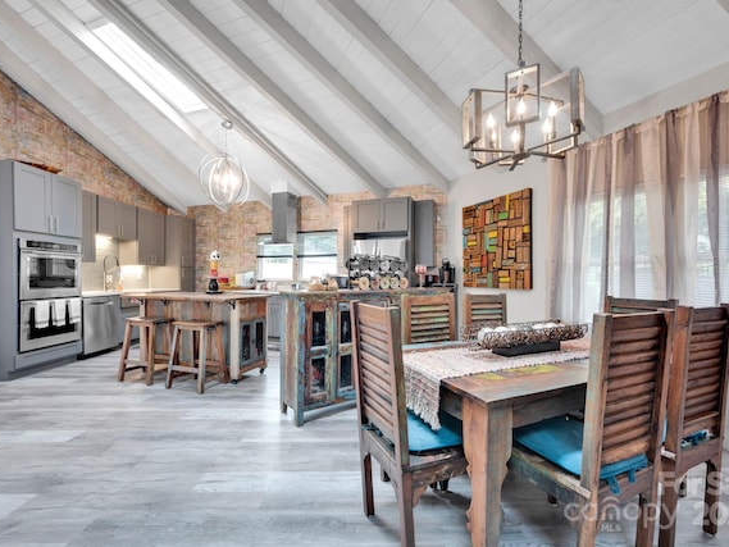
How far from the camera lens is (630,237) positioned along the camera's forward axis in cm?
266

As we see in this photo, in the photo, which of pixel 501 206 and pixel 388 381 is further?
pixel 501 206

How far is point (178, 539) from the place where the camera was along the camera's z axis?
156 centimetres

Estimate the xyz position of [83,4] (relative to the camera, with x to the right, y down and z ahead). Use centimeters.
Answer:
(-288, -277, 390)

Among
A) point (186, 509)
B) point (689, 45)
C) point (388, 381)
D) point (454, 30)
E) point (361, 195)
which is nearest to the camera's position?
point (388, 381)

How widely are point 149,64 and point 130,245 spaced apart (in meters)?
2.83

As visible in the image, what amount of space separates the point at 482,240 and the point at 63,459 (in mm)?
4156

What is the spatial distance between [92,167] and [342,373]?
5.52m

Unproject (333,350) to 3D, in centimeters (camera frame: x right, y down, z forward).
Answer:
(-24, 60, 288)

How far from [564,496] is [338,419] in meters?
1.91

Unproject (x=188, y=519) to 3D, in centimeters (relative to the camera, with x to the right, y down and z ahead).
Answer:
(-79, 111, 169)

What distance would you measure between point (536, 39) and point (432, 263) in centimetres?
296

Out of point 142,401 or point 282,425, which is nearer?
point 282,425

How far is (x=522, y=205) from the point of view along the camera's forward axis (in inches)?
148

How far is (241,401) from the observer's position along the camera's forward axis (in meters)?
3.24

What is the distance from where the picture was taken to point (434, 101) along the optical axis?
3.43m

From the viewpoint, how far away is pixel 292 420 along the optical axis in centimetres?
280

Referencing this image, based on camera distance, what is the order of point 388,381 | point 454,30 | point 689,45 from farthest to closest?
point 454,30, point 689,45, point 388,381

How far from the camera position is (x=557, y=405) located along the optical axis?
135 cm

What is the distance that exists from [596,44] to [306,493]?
3397 mm

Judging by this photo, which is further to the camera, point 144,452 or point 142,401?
point 142,401

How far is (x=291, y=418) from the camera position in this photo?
2858mm

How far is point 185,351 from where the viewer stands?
4001 millimetres
